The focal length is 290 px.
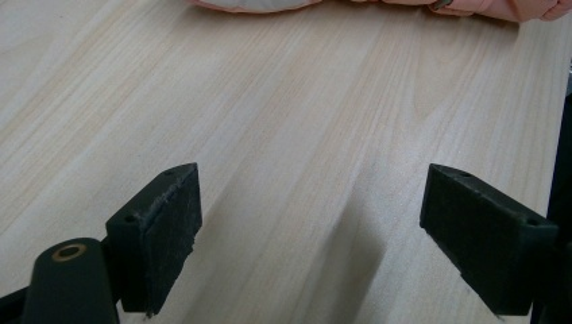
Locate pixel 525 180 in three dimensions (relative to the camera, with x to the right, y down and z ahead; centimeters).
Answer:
(11.2, 0.9, 13.5)

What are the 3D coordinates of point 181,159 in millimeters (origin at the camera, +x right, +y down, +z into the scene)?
(-42, -1, 118)

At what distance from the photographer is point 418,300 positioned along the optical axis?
0.109 meters

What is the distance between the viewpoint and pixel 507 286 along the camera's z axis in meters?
0.062

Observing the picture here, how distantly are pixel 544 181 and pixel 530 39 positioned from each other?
9.0 cm

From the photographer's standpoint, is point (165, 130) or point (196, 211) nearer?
point (196, 211)

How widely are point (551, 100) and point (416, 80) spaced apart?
0.076m

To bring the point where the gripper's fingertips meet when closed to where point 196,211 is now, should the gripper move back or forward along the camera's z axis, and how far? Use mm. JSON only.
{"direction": "back", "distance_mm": 25}

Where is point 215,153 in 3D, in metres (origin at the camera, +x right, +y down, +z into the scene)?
(-0.029, -0.003, 0.120)

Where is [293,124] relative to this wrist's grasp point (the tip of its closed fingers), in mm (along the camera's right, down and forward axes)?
(-7, -23, 17)

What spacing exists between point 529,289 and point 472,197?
21 mm

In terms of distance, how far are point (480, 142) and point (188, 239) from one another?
138 mm

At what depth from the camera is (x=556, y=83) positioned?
16.0 cm

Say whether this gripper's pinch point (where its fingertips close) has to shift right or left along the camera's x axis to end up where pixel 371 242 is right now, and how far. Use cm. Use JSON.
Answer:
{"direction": "right", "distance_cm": 2.4}

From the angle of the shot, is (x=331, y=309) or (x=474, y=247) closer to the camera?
(x=474, y=247)

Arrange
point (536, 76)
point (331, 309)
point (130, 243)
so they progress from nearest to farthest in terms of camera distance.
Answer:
1. point (130, 243)
2. point (331, 309)
3. point (536, 76)

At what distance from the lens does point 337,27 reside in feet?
0.506

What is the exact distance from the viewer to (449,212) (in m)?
0.079

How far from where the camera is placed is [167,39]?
0.138 meters

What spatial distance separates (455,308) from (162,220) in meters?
0.111

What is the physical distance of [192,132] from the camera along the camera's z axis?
0.402 ft

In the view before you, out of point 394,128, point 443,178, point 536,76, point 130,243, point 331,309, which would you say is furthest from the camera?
point 536,76

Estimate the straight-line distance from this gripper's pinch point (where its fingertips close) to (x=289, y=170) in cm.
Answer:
1.3

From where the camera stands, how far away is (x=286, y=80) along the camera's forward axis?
5.43 inches

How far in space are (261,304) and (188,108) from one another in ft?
0.275

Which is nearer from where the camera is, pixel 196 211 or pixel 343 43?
pixel 196 211

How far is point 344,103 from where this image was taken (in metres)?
0.137
